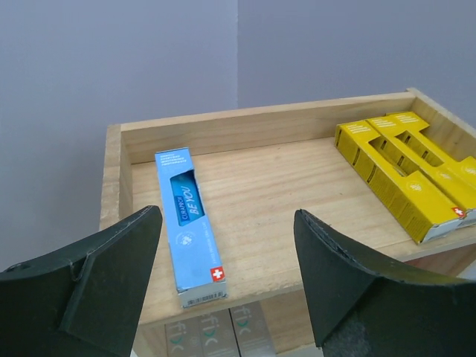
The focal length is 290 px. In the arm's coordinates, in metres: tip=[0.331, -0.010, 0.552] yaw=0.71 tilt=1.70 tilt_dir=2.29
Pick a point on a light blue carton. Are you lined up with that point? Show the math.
Light blue carton: pixel (201, 282)
Going straight down, the gripper lands at: (225, 310)
Error right in the image ~ -0.017 m
Error up in the image ~ 0.003 m
Image right, in the arm's axes = (cos(yaw), sin(yaw)) = (cos(0.71), sin(0.71)) = (0.758, 0.652)
Image up, in the arm's axes = (-sin(yaw), cos(yaw)) = (-0.652, 0.758)
Move = error right * image right + error up * image up = -0.017 * (0.758, 0.652) + 0.003 * (-0.652, 0.758) = (-0.015, -0.009) m
New position = tip + move = (0.331, -0.010) + (-0.015, -0.009) = (0.316, -0.019) m
Distance to move = sqrt((-0.015)**2 + (-0.009)**2) = 0.017 m
Lined up (within 0.02 m)? 0.017 < 0.02, so yes
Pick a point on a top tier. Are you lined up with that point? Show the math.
Top tier: pixel (268, 163)
Going straight down, the gripper lands at: (225, 310)
Error right in the image ~ 0.044 m
Error up in the image ~ 0.177 m
Image right, in the arm's axes = (cos(yaw), sin(yaw)) = (cos(0.71), sin(0.71)) = (0.758, 0.652)
Image up, in the arm's axes = (-sin(yaw), cos(yaw)) = (-0.652, 0.758)
Move = error right * image right + error up * image up = 0.044 * (0.758, 0.652) + 0.177 * (-0.652, 0.758) = (-0.082, 0.163) m
New position = tip + move = (0.331, -0.010) + (-0.082, 0.163) = (0.249, 0.153) m
Distance to move = sqrt((-0.082)**2 + 0.163**2) = 0.182 m
Lined up (within 0.02 m)? 0.182 >= 0.02, so no
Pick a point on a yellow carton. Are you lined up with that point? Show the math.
Yellow carton: pixel (420, 207)
Going straight down, the gripper lands at: (225, 310)
Error right in the image ~ 0.174 m
Error up in the image ~ 0.083 m
Image right, in the arm's axes = (cos(yaw), sin(yaw)) = (cos(0.71), sin(0.71)) = (0.758, 0.652)
Image up, in the arm's axes = (-sin(yaw), cos(yaw)) = (-0.652, 0.758)
Move = error right * image right + error up * image up = 0.174 * (0.758, 0.652) + 0.083 * (-0.652, 0.758) = (0.078, 0.176) m
New position = tip + move = (0.331, -0.010) + (0.078, 0.176) = (0.409, 0.166) m
Distance to move = sqrt(0.078**2 + 0.176**2) = 0.193 m
Lined up (within 0.02 m)? 0.193 >= 0.02, so no
